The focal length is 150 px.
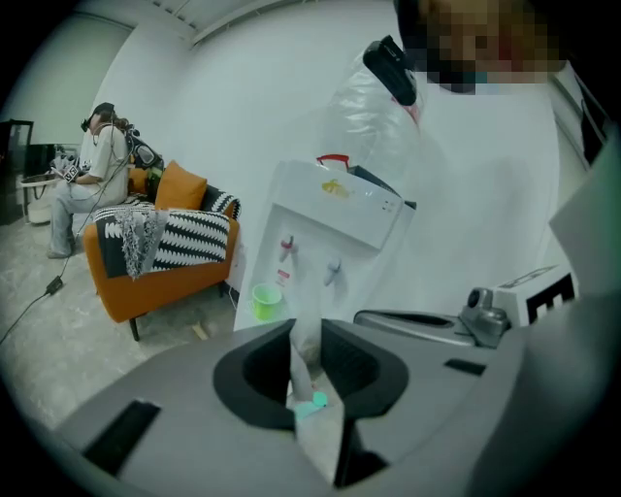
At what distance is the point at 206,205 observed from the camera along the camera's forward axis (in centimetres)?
69.9

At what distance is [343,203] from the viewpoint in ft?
0.866

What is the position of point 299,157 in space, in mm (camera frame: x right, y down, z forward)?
(-51, -406, 596)

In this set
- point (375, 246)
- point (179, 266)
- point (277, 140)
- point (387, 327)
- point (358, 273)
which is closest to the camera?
point (387, 327)

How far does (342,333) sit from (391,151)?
0.363 metres

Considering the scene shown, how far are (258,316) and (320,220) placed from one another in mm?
289

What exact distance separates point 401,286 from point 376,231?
1.361 feet

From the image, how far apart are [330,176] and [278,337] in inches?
10.66

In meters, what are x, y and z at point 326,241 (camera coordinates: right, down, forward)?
(0.035, -0.015, 0.324)

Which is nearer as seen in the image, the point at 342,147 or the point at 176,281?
the point at 342,147

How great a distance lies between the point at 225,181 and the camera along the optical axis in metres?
0.749

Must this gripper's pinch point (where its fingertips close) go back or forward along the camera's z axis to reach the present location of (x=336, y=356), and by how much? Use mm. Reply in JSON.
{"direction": "back", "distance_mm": 33}

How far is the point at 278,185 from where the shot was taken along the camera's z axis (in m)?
0.296

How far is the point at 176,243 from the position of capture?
0.424 meters

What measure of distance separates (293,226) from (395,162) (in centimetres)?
28.4

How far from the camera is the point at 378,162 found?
0.923 feet

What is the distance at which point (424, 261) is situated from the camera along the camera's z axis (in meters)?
0.487

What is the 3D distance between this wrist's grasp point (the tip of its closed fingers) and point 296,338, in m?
0.029

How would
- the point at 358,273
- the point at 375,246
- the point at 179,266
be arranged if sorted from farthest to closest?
the point at 179,266, the point at 358,273, the point at 375,246

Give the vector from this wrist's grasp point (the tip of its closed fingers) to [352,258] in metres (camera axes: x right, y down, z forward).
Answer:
(0.084, -0.030, 0.203)

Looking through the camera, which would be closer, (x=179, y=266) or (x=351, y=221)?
(x=351, y=221)

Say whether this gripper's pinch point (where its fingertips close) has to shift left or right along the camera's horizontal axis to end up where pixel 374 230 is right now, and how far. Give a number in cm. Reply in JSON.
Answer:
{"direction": "right", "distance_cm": 10.9}

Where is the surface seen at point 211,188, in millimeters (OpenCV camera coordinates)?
(-591, -353, 739)

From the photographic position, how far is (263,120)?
61.5 cm

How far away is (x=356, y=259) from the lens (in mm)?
310

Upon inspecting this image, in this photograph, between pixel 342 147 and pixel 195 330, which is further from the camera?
pixel 195 330

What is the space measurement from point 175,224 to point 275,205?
1.384 ft
